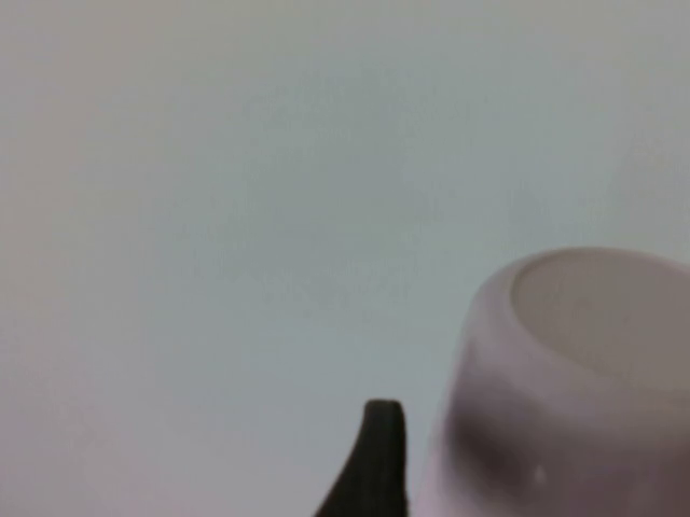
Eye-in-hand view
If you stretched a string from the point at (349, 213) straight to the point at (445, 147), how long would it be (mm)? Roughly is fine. 72
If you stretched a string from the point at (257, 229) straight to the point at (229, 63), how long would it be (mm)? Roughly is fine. 104
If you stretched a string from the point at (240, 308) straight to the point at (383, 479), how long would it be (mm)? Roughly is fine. 361
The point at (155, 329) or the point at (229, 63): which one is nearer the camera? point at (229, 63)
